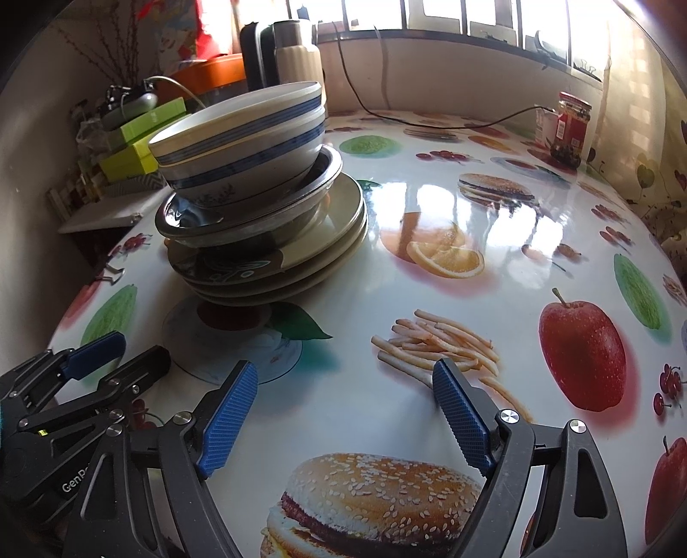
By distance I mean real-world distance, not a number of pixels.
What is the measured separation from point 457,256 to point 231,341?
15.5 centimetres

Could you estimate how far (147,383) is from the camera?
10.7 cm

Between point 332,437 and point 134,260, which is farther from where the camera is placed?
point 134,260

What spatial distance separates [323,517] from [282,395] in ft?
0.205

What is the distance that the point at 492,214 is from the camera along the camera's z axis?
0.657 feet

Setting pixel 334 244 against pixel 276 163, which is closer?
pixel 276 163

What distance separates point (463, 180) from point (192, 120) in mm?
261

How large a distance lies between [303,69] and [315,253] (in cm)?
41.1

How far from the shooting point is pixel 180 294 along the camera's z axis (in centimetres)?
17.5

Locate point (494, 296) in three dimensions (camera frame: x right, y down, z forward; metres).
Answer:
(0.094, 0.003, 0.144)

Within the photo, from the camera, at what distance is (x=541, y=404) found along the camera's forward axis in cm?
9.6

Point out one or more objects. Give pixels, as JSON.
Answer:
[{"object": "red-labelled jar", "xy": [571, 129]}]

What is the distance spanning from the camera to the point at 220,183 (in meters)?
0.111

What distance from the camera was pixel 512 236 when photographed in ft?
0.587

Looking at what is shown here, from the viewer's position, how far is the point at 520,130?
0.433 meters

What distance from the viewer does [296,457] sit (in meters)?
0.099

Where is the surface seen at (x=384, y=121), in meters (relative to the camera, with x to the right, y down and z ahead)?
(0.082, -0.332, 0.434)

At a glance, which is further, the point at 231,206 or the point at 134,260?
the point at 134,260
